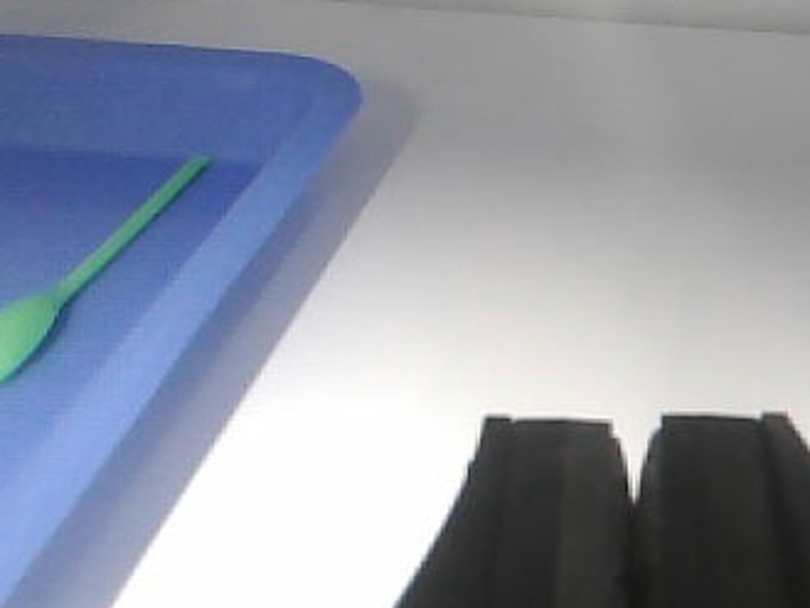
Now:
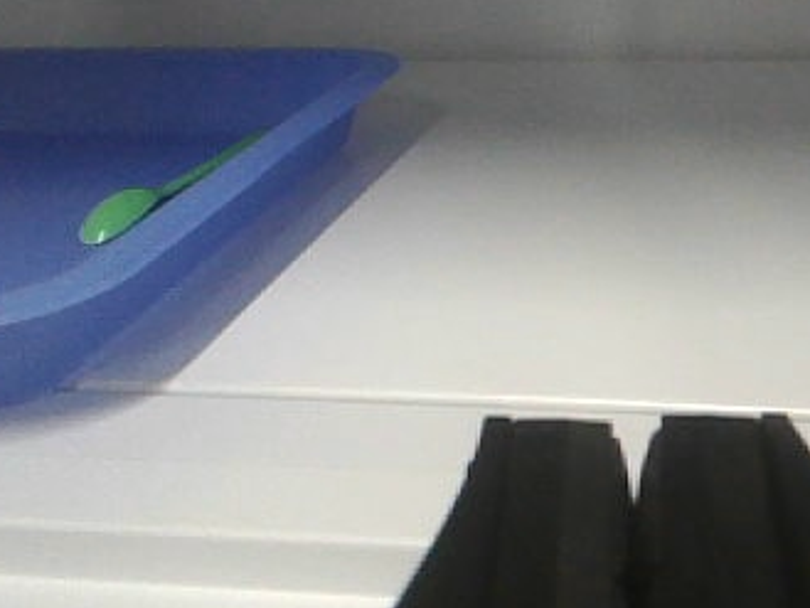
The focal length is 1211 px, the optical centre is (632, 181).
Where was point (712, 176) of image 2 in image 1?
[740, 268]
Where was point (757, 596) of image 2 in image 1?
on the gripper
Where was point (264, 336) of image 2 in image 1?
[178, 597]
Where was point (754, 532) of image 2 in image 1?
on the gripper
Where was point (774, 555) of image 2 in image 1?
on the gripper
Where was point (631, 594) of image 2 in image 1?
on the gripper
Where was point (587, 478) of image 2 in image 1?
on the gripper
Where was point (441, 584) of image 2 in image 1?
on the gripper
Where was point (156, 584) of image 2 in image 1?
out of view
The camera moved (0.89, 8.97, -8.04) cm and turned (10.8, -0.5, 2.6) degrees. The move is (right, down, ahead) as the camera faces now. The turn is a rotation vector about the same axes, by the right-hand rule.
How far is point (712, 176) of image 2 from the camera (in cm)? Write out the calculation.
Match in image 1: (740, 268)
Lens distortion: small
With the camera's turn undone = (740, 268) rotated by (-10.8, 0.5, -2.6) degrees = (764, 498)
Shift in y = 498 - 176 = 322 px
Pixels from centre = 498 - 181 = 317 px
Depth = (focal length × move down - pixels from centre × move ahead) / shift = (1211 × 8.97 - 317 × (-8.04)) / 322 = (10862.67 - (-2548.68)) / 322 = 13411.35 / 322 = 41.7 cm
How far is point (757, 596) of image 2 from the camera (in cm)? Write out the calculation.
Match in image 1: it moves with the camera, so can't triangulate
Depth by eye ≈ 8.8 cm
